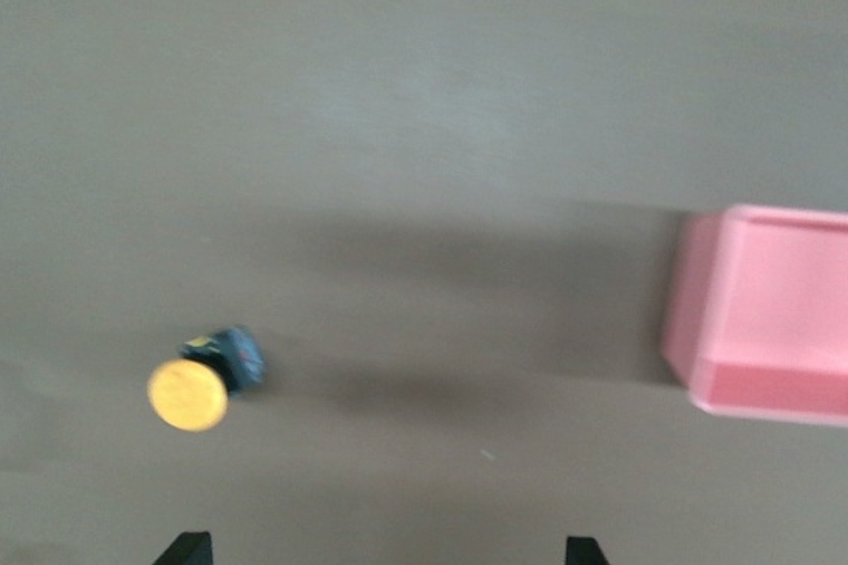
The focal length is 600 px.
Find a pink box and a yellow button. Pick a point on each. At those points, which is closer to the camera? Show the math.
Pink box: pixel (796, 316), depth ≈ 38.0 cm
Yellow button: pixel (188, 393), depth ≈ 31.1 cm
Compare the depths: 31.1 < 38.0
Closer: yellow button
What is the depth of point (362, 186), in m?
0.36
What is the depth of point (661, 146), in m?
0.35
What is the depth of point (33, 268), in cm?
37.4
